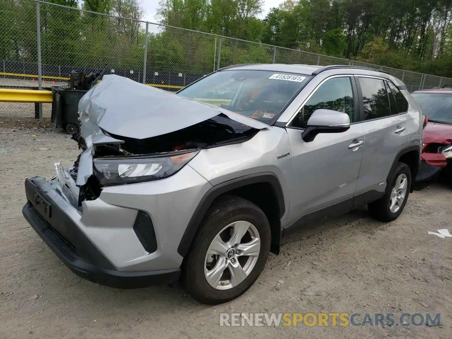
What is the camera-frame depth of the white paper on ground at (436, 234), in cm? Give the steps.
Opposite edges: (427, 232), (445, 237)
True span across the view ≈ 21.5 cm
Apparent span = √((445 - 427)² + (237 - 232)²) = 19 px
Focal length ≈ 360 px
Depth = focal length × true span / apparent span = 360 × 21.5 / 19 = 407.4 cm
